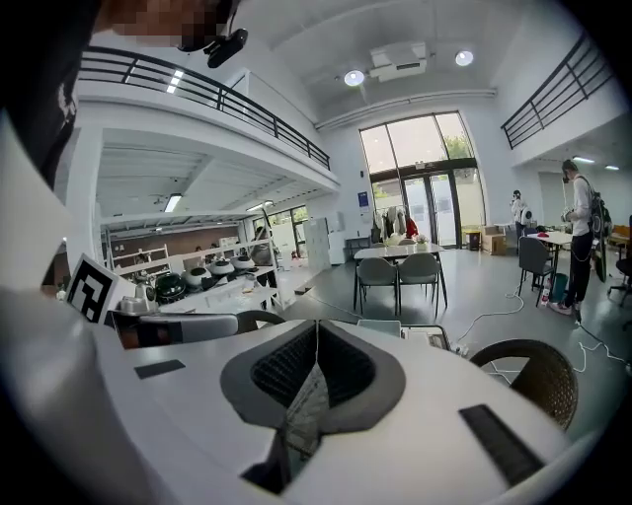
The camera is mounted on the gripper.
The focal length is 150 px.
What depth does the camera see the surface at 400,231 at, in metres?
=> Approximately 3.940 metres.
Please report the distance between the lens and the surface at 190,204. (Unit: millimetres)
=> Approximately 3498 millimetres.
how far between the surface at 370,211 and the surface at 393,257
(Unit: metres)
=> Approximately 3.127 metres.
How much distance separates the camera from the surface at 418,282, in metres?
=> Approximately 1.516 metres.
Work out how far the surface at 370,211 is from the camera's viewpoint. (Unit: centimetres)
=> Approximately 447.7 centimetres.
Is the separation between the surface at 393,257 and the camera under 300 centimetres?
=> Yes.
